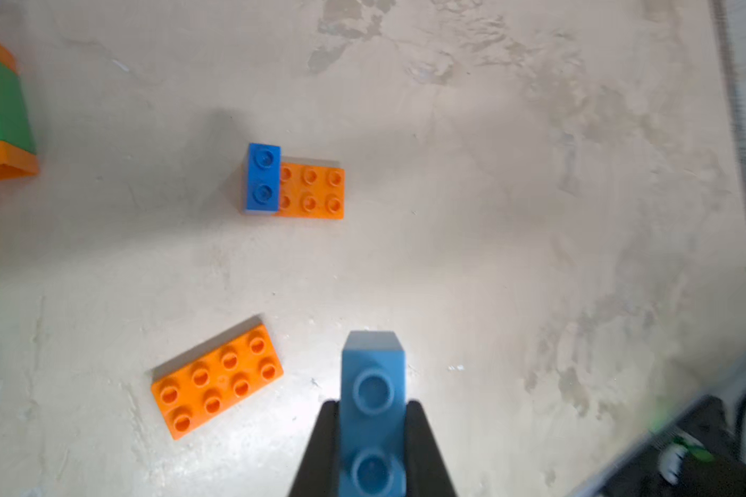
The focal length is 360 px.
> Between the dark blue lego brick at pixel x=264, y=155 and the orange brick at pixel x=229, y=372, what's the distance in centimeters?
Measured in 3D, the distance from the dark blue lego brick at pixel x=264, y=155 to the orange brick at pixel x=229, y=372 is 11.8 centimetres.
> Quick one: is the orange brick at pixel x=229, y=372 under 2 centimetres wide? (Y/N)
N
